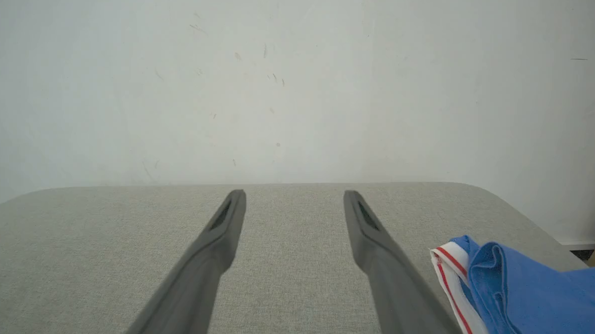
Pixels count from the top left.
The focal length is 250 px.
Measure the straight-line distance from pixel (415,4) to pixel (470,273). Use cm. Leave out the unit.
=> 49.5
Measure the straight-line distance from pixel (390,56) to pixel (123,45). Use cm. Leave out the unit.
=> 60.5
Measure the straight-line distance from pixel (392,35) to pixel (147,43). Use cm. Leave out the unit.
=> 53.9
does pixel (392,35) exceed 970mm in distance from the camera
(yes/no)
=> No
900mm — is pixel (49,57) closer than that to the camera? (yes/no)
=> Yes
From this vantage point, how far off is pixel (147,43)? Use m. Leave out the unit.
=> 0.549
